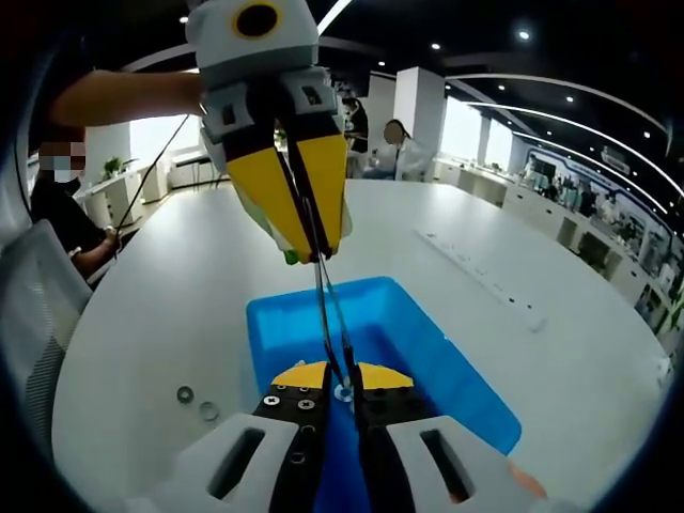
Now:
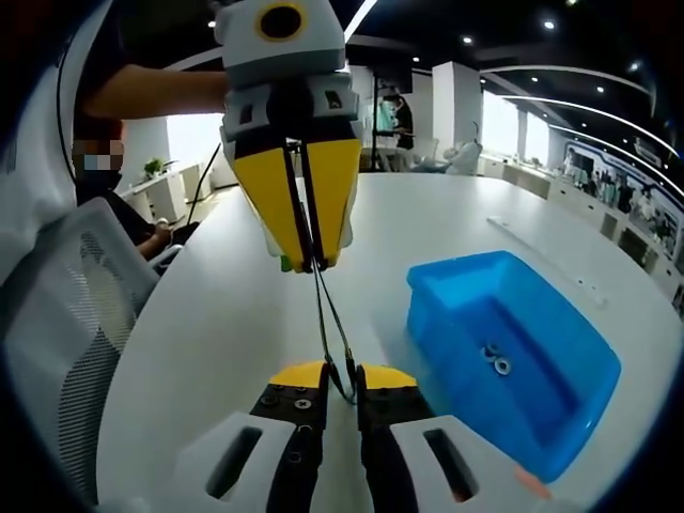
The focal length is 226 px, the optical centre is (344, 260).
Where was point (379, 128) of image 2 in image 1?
hidden
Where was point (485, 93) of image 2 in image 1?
[449, 99]
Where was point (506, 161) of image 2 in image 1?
[462, 166]
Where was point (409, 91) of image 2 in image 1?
[365, 95]
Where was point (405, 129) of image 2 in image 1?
[360, 134]
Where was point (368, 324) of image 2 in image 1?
[233, 347]
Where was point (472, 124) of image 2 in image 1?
[433, 129]
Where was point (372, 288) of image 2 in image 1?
hidden
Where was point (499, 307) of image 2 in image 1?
[382, 337]
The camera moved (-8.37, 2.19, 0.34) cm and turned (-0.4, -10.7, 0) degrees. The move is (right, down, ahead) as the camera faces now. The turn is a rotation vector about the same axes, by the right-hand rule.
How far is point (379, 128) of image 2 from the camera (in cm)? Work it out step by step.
Match in image 1: hidden, so can't triangulate
Depth by eye ~ 161.8 cm
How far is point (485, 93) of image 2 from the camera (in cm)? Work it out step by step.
Match in image 1: (449, 99)
Lens distortion: too large to triangulate
Depth by eye ~ 295.0 cm
